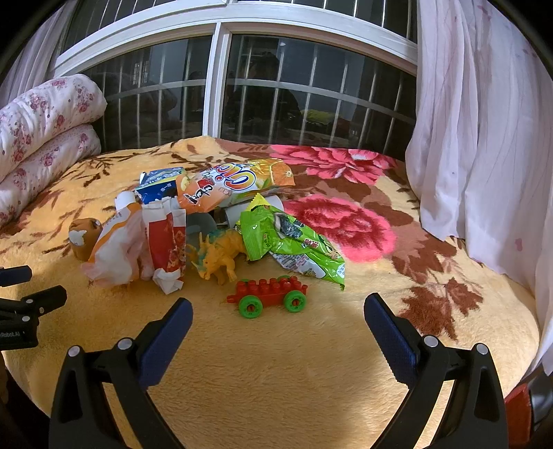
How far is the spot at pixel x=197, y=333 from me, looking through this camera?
It's 0.145 metres away.

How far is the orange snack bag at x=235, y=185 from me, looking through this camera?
It's 0.230 metres away.

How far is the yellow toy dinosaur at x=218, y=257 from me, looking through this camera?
It's 0.194 metres away.

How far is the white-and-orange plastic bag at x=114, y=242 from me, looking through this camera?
It's 0.125 metres away.

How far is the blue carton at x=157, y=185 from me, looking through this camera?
It's 0.265 metres away.

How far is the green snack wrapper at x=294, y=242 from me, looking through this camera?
It's 0.209 metres away.

